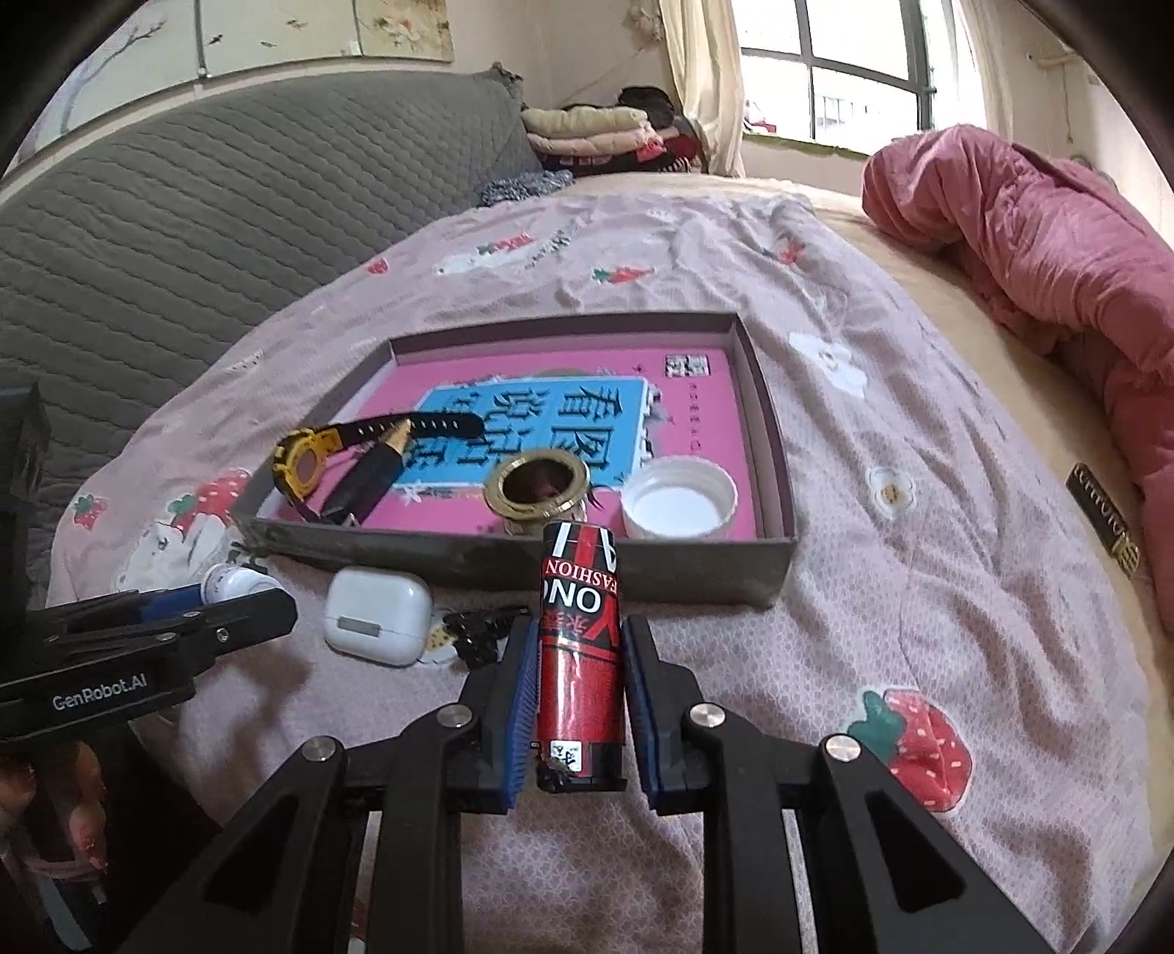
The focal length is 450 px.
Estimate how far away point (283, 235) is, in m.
0.611
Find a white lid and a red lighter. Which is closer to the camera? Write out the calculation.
White lid: at (679, 506), depth ≈ 19.9 cm
Red lighter: at (580, 646), depth ≈ 11.5 cm
Compare the depths: 11.5 < 19.9
Closer to the camera: red lighter
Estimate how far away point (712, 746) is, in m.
0.070
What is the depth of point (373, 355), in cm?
34.8
